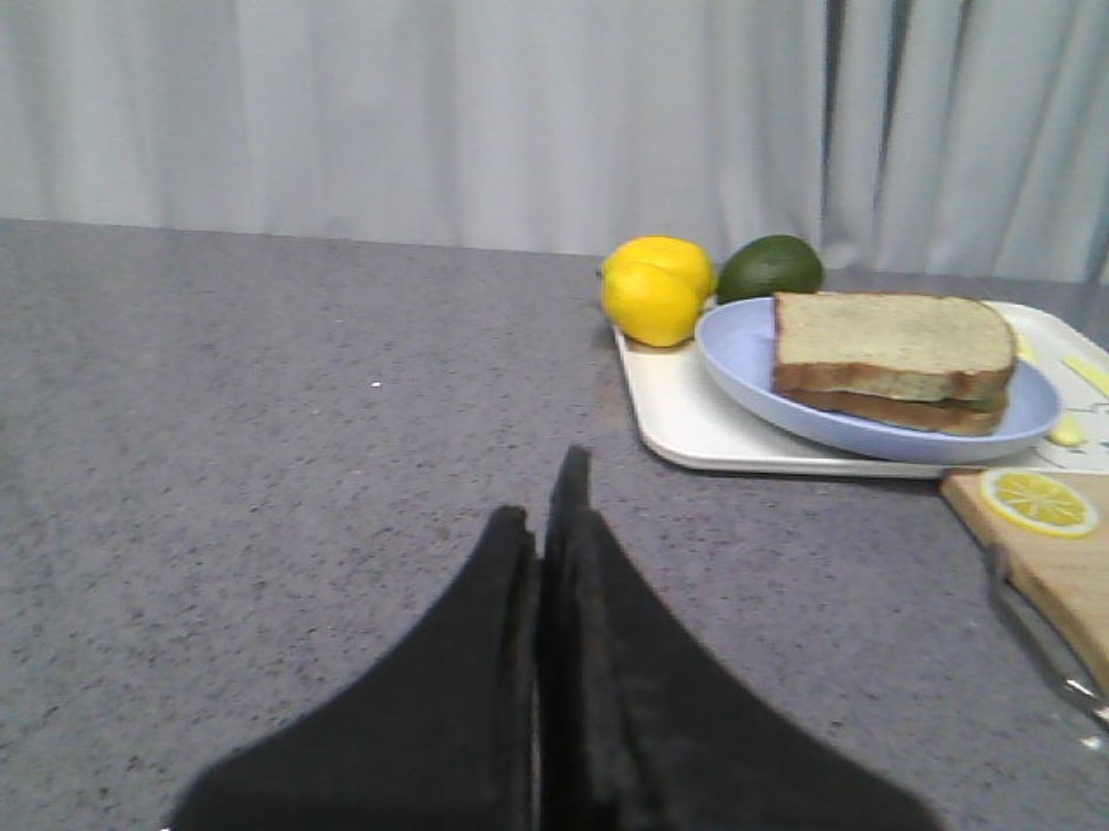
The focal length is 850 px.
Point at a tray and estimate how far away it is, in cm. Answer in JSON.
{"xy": [690, 423], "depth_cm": 53.5}
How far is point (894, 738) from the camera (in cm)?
33.2
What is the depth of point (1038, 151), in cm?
77.2
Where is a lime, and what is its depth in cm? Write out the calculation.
Position in the image: (771, 264)
Opposite edges: (720, 273), (818, 260)
Apparent size = √((818 - 720)² + (273 - 260)²) = 99 px
Real size ≈ 7.4 cm
Depth = focal length · real size / apparent size = 850 · 7.4 / 99 = 63.5 cm
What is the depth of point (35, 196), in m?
0.76
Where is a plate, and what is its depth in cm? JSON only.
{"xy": [733, 336], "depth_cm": 62.1}
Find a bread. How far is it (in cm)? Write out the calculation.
Position in the image: (910, 347)
Opposite edges: (777, 342), (1014, 351)
Apparent size = √((1014 - 777)² + (351 - 342)²) = 237 px
Real size ≈ 13.9 cm
Depth = focal length · real size / apparent size = 850 · 13.9 / 237 = 49.9 cm
